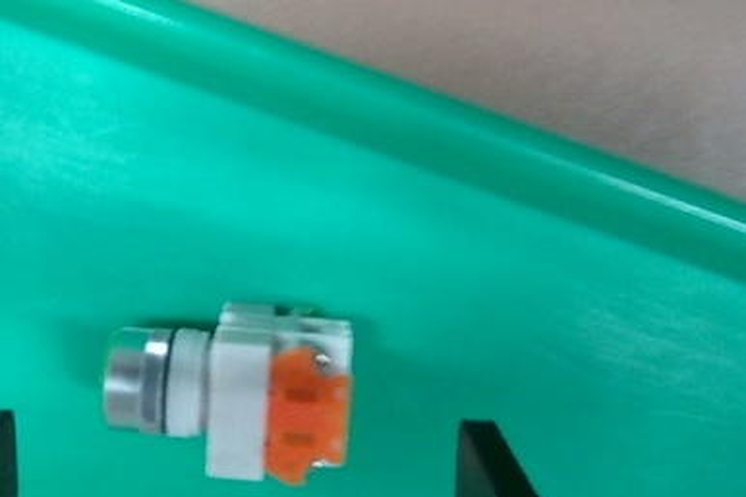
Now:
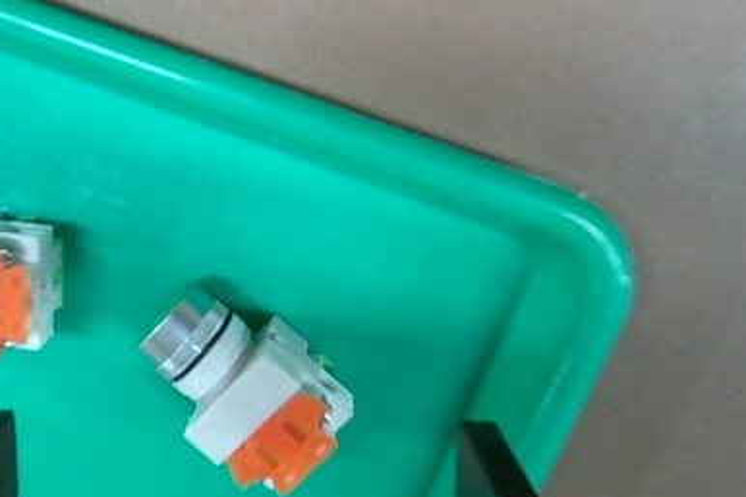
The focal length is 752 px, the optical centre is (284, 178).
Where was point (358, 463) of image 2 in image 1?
out of view
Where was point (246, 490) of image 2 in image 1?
out of view
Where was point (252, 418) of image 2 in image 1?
out of view
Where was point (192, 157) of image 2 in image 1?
[503, 240]
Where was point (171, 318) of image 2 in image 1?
hidden
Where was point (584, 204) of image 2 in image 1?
out of view
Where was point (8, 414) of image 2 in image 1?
on the gripper
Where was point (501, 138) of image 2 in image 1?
out of view
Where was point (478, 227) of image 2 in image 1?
out of view
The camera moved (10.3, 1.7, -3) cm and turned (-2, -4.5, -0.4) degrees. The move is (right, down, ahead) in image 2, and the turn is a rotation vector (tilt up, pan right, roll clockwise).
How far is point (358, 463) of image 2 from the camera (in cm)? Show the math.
Match in image 1: out of view, so can't triangulate
Depth ~ 24.6 cm
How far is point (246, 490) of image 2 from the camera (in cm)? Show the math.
Match in image 1: out of view, so can't triangulate
Depth ~ 25.3 cm
